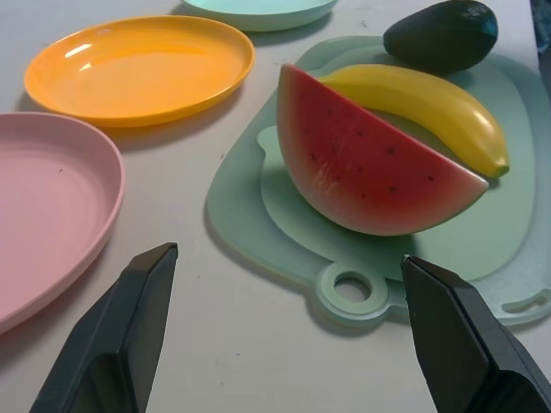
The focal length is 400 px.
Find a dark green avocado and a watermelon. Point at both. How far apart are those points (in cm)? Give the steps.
Dark green avocado: pixel (449, 35), depth ≈ 33.3 cm
Watermelon: pixel (369, 176), depth ≈ 20.9 cm
Gap across the image ≈ 17.5 cm
Depth gap = 33.3 − 20.9 = 12.4 cm
Distance = √(gap across the image² + depth gap²) = √(17.5² + 12.4²) = 21.4 cm
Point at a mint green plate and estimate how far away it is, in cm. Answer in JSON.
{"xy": [508, 245], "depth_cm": 21.9}
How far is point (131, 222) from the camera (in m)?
0.253
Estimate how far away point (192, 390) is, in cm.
18.2
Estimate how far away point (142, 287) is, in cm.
9.7
